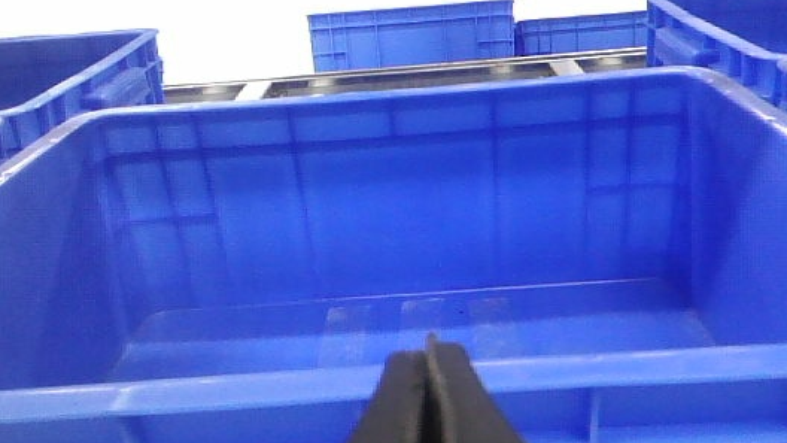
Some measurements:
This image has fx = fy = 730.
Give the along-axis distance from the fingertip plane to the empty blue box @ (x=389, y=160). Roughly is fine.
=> Something like 39 cm.
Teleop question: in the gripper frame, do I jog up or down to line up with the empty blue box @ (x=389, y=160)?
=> Move the gripper down.
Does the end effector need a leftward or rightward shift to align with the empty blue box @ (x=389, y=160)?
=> Left, that's it.
